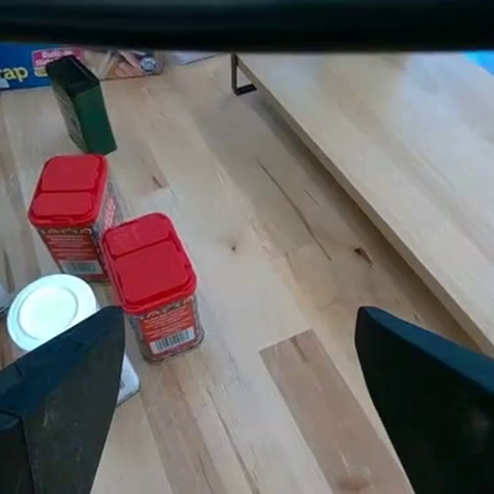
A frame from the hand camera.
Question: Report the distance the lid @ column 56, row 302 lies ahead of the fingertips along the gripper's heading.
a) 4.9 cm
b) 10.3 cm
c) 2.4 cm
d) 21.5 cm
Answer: b

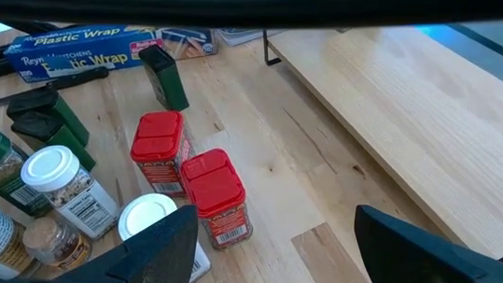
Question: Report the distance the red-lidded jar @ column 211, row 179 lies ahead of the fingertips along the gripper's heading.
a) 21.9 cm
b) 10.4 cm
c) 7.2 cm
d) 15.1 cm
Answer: d

